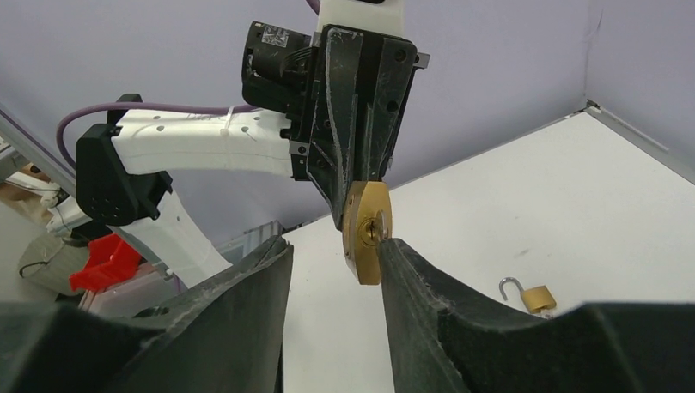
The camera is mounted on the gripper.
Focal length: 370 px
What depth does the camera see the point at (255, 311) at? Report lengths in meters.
0.081 meters
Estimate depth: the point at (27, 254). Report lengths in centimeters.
220.4 centimeters
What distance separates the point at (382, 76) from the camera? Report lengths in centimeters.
23.4 centimeters
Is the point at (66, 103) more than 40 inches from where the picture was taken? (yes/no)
No
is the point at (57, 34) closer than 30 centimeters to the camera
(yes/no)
No
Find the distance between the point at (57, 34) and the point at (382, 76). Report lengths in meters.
0.620 meters
